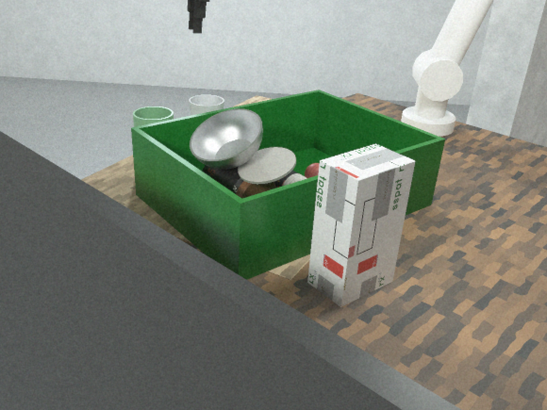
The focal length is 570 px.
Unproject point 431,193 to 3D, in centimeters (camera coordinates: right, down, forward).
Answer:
(26.3, -1.9, 96.4)

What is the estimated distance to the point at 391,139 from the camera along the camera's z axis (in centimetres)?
99.8

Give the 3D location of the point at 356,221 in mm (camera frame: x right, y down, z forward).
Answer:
(95, 20, 666)

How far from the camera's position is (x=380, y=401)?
27.3 centimetres

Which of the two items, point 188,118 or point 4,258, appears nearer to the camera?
point 4,258

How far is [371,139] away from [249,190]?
0.297 meters

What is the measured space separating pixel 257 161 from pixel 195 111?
0.872 feet

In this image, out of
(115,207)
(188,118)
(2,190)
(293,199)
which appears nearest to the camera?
(115,207)

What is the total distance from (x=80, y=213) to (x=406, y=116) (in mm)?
975

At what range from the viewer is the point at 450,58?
1.199m

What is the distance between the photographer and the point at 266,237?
75.1cm

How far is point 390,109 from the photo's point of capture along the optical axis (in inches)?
55.66

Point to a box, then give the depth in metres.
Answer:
(358, 221), 0.670 metres

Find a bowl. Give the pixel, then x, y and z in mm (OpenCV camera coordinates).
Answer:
(227, 139), at (-73, -106, 916)

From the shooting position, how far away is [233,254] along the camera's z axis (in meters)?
0.744

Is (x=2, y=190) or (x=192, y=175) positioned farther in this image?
(x=192, y=175)

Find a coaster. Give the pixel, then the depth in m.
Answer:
(268,165), 0.858 m

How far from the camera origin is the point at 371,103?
1452 mm

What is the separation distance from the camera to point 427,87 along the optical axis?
121.4 cm

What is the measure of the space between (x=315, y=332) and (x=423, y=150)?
0.644 metres
